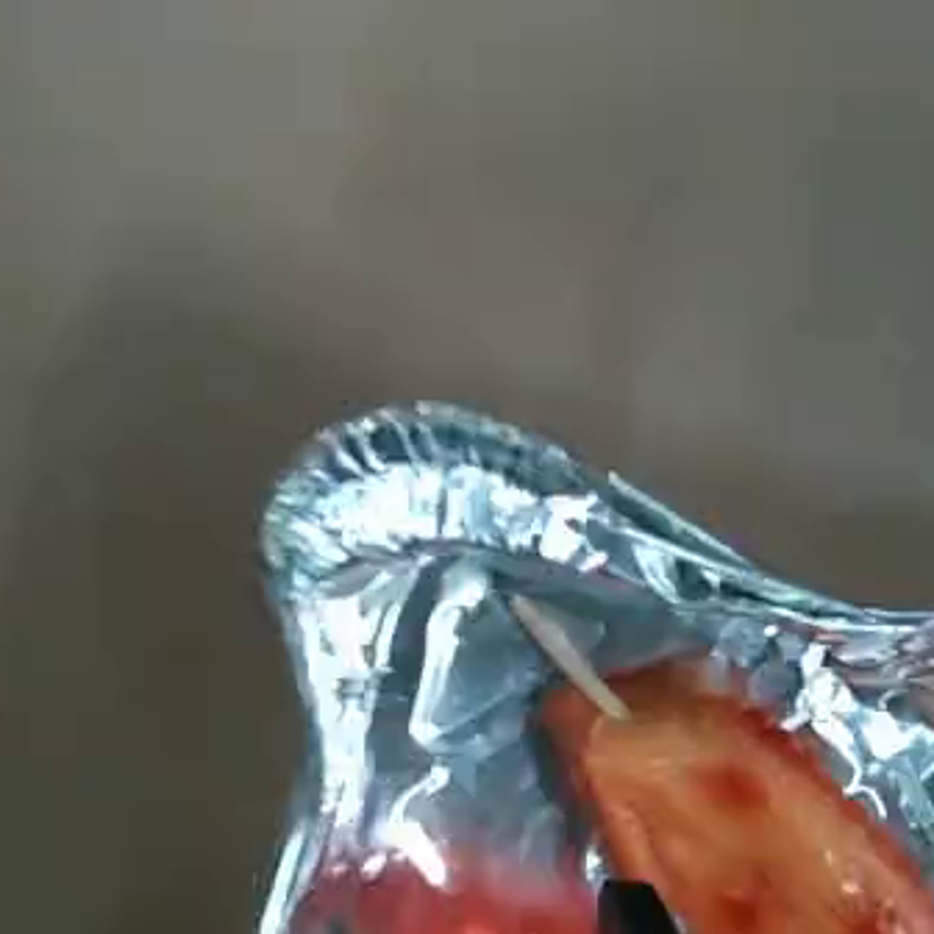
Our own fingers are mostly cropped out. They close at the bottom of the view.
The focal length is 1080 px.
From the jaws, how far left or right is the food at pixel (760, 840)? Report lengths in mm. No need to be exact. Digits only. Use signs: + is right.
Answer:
65
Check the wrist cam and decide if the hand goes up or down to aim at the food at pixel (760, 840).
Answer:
up
